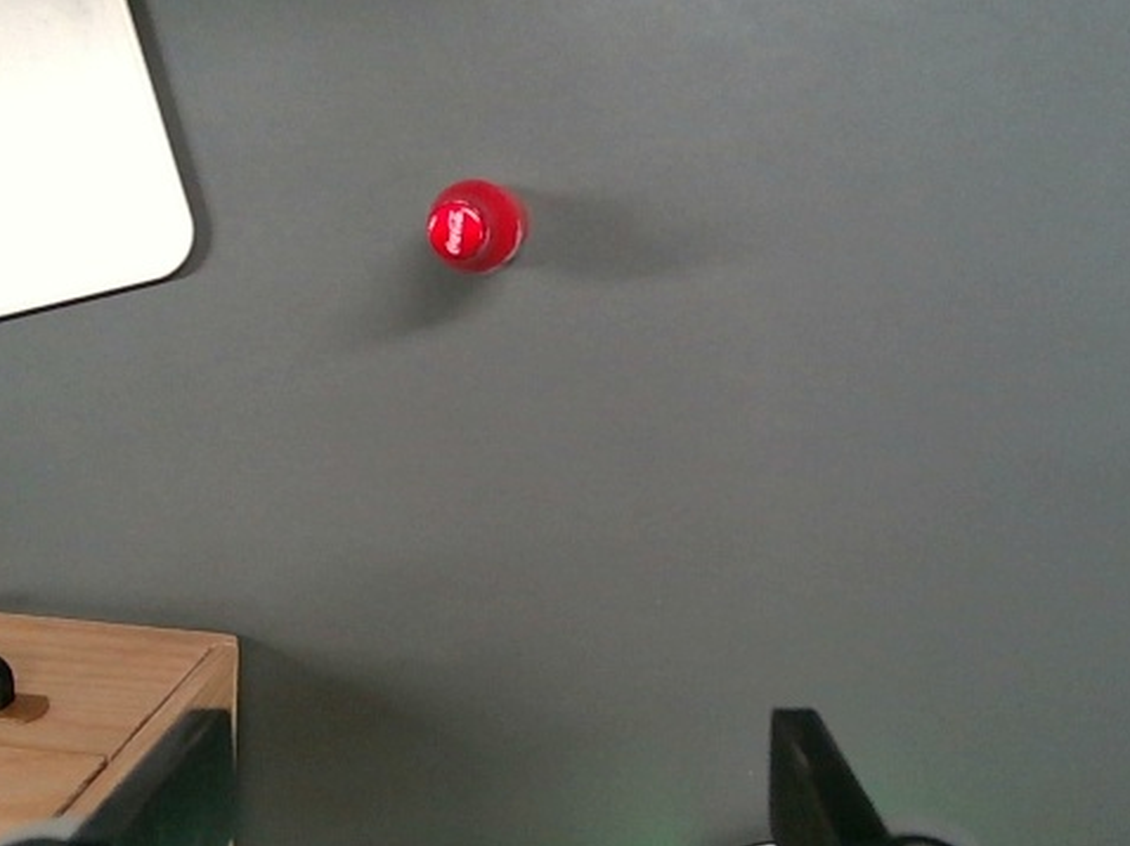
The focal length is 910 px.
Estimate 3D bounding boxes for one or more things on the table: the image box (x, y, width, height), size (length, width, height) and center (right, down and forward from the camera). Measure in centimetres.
red bottle: [428, 180, 99, 94], [4.5, 4.2, 18.9], [-4.4, -11.1, 51.5] cm

